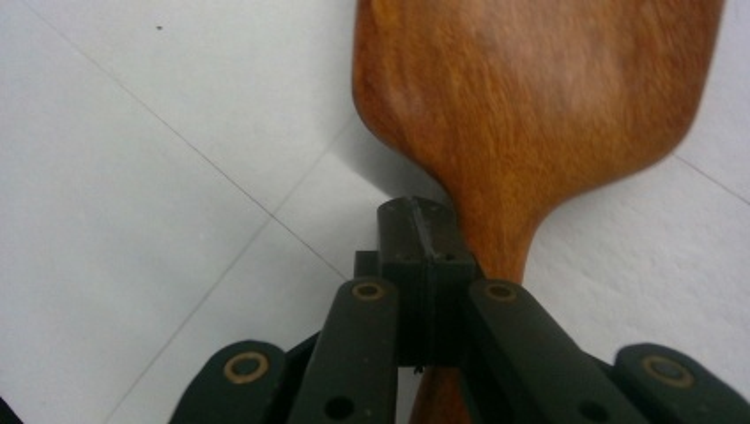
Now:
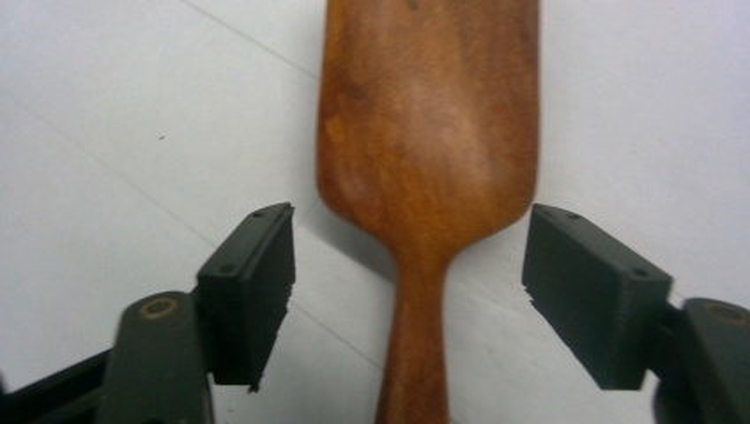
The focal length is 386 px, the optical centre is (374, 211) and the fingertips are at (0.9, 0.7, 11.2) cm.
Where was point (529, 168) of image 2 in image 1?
[694, 82]
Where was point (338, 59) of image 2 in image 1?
out of view
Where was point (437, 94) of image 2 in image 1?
out of view
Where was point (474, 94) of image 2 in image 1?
out of view
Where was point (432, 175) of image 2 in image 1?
[533, 84]
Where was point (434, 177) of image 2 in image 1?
[536, 87]
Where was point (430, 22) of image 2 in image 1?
out of view
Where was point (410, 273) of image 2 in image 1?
[481, 231]
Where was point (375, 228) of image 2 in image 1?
[435, 162]
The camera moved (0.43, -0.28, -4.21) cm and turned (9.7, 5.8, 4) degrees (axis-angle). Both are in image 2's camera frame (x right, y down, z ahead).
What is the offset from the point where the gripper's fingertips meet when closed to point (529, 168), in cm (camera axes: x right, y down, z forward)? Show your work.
Same point in image 1: (694, 82)
Lens distortion: small
Corrected for the turn = (694, 82) rotated by (-9.7, -5.8, -4) degrees = (615, 140)
Parallax in x = 615 - 529 = 86 px
Pixels from centre = 615 - 374 = 241 px
Depth = (focal length × move right - pixels from centre × move ahead) / parallax = (386 × 0.43 - 241 × (-4.21)) / 86 = (165.98 - (-1014.61)) / 86 = 1180.59 / 86 = 13.7 cm
Right of the camera = (x - centre x) × depth / focal length = (529 - 374) × 13.7 / 386 = 5.5 cm
Down from the camera = (y - centre y) × depth / focal length = (168 - 211) × 13.7 / 386 = -1.5 cm
From the fingertips = (right, down, depth) - fingertips = (5.5, -1.5, 13.7) - (0.9, 0.7, 11.2) = (4.6, -2.2, 2.5) cm
Would closing now pinch that exact spot? no
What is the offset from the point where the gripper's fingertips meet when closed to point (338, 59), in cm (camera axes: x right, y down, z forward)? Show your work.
Same point in image 1: out of view, so can't triangulate
Depth by eye ≈ 14.5 cm
Right of the camera = (x - centre x) × depth / focal length = (338 - 374) × 14.5 / 386 = -1.4 cm
Down from the camera = (y - centre y) × depth / focal length = (59 - 211) × 14.5 / 386 = -5.7 cm
From the fingertips = (right, down, depth) - fingertips = (-1.4, -5.7, 14.5) - (0.9, 0.7, 11.2) = (-2.3, -6.4, 3.3) cm
Would closing now pinch that exact spot? no
